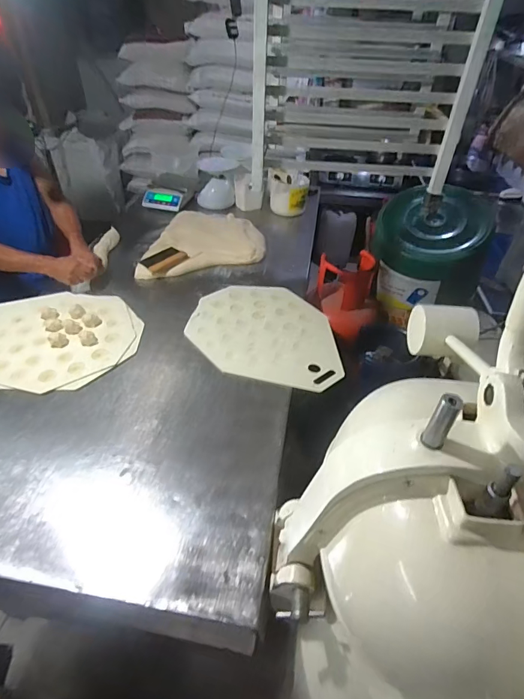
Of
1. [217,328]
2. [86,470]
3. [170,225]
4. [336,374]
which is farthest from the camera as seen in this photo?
[170,225]

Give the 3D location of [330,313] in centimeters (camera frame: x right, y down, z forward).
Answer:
(25.2, -13.2, 147.5)

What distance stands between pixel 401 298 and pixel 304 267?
375 mm

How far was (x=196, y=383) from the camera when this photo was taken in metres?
1.028

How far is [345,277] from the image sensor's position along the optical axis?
1389 millimetres

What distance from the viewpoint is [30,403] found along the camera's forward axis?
0.974 meters

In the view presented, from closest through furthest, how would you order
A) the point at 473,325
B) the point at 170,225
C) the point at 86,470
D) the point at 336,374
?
the point at 473,325 → the point at 86,470 → the point at 336,374 → the point at 170,225

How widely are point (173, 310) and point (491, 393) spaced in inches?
37.51

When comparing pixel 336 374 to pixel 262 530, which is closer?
pixel 262 530

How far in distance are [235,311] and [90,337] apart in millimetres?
431

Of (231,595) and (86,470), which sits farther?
(86,470)

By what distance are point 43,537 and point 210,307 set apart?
747 mm

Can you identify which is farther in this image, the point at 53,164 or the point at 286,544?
the point at 53,164

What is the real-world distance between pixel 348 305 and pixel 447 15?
32.60 inches

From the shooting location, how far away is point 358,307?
1420 mm

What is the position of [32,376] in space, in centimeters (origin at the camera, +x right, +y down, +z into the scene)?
(-58.9, 6.8, 102.2)

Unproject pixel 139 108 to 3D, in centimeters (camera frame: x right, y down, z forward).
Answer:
(-71.3, -140.0, 231.5)

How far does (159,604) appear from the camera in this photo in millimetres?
661

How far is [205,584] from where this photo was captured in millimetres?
688

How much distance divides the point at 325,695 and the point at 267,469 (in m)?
0.387

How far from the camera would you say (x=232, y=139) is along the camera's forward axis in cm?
185.3

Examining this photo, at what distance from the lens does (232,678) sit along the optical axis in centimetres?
120.3

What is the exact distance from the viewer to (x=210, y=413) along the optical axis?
3.114ft
